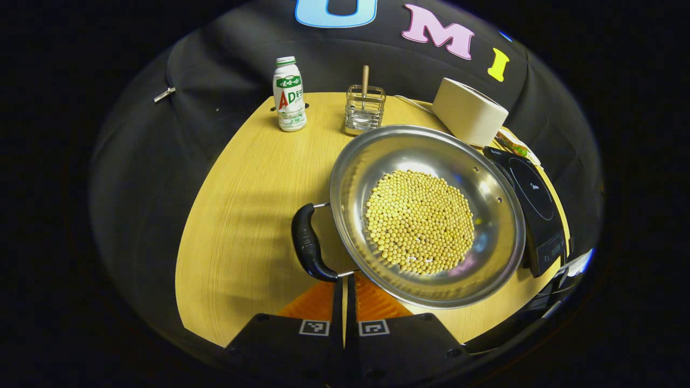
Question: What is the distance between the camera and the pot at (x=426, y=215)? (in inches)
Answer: about 8.9 in

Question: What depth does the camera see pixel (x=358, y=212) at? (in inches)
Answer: about 8.6 in

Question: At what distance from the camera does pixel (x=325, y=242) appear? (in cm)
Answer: about 20.7 cm

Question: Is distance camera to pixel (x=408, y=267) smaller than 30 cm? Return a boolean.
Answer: true

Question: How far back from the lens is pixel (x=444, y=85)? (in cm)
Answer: about 35.2 cm

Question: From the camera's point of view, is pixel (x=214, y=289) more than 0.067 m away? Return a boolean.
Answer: true

